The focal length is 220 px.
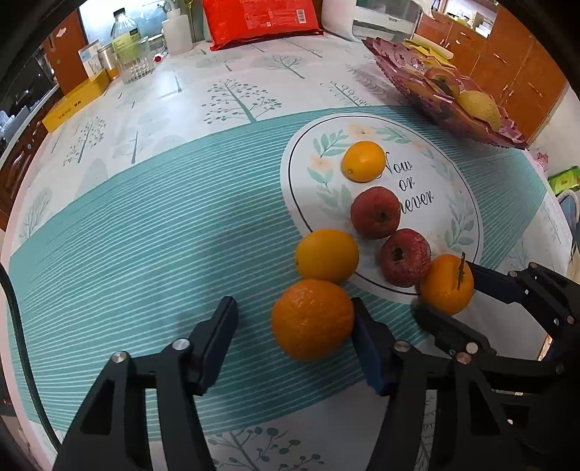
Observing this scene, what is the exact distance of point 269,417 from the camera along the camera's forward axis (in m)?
0.100

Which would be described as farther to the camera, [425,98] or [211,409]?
[425,98]

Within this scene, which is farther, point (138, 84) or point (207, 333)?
point (138, 84)

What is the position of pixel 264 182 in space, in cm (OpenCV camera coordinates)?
(-1.8, -4.7, 16.3)

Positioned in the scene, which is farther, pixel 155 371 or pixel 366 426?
pixel 366 426

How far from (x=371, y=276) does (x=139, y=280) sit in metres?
0.157

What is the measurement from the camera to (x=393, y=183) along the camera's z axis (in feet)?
0.557

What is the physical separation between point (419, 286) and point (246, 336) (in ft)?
0.389

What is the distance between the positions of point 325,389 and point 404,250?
3.63 inches

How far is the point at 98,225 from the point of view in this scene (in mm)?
143

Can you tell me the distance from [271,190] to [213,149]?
7.1 cm

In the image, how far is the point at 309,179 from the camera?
0.542 feet

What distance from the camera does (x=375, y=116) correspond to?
212 mm

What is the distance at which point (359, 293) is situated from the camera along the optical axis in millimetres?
132

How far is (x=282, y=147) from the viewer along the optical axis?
0.587 ft

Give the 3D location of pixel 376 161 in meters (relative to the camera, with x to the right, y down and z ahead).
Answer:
(0.065, -0.062, 0.148)

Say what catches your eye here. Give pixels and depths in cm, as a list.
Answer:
- small yellow orange [363,161]: 14.7 cm
- rough orange [313,319]: 8.8 cm

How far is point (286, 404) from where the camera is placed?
10.4 centimetres
